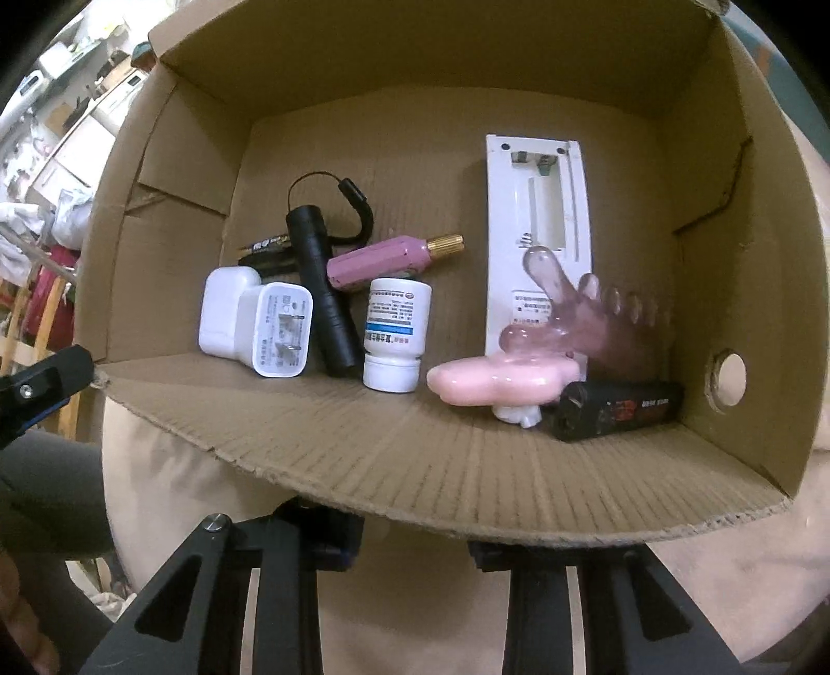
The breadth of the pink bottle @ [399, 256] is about 0.7 in.
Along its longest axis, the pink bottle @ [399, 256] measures 2.4 in.
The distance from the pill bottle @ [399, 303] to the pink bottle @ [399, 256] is 0.8 in.
